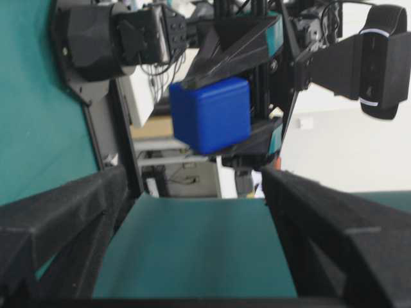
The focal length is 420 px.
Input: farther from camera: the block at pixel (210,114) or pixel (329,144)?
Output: pixel (329,144)
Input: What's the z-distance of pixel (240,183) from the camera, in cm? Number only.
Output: 222.7
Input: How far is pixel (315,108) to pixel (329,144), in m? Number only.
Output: 0.251
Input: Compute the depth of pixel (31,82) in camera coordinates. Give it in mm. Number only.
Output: 574
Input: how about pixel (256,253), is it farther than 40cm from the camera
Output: Yes.
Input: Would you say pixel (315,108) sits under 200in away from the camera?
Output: Yes.
